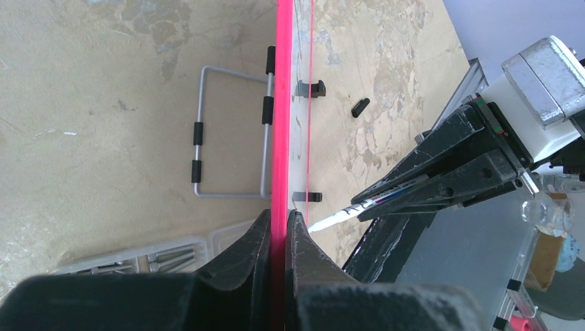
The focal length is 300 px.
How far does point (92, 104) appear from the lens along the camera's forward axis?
11.31 inches

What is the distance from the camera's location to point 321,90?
417mm

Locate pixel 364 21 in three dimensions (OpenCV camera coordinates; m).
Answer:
(0.114, -0.248, 0.498)

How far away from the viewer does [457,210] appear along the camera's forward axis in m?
0.644

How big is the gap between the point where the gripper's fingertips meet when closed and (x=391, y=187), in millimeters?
141

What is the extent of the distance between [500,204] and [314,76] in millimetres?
637

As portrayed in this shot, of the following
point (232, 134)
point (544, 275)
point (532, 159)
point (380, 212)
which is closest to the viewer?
point (532, 159)

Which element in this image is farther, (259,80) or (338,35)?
(338,35)

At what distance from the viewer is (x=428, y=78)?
1.960ft

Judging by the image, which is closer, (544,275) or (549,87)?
(549,87)

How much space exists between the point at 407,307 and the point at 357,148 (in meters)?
0.465

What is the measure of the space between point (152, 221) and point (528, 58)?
342mm

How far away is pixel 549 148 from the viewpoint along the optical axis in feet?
0.620

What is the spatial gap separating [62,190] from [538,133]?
0.387m

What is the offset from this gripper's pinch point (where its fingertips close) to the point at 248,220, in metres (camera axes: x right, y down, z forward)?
(-0.054, 0.042, 0.230)

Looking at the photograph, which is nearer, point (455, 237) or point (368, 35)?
point (368, 35)

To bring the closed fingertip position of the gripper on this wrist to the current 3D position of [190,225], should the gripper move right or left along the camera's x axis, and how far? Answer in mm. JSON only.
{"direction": "left", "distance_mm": 114}

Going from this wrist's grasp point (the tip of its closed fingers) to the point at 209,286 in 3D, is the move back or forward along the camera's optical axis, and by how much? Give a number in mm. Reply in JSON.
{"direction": "back", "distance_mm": 108}

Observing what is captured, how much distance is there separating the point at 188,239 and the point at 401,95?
44.1 cm

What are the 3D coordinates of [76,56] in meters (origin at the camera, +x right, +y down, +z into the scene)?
(-0.212, -0.107, 0.280)

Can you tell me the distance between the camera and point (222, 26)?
1.182 ft

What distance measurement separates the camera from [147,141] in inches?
12.39

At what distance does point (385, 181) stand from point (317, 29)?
0.293m

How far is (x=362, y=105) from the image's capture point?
0.485 metres

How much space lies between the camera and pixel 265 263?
90mm

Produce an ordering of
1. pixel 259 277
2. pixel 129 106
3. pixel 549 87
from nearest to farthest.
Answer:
pixel 259 277
pixel 549 87
pixel 129 106

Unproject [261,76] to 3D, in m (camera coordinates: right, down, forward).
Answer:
(-0.047, -0.121, 0.390)
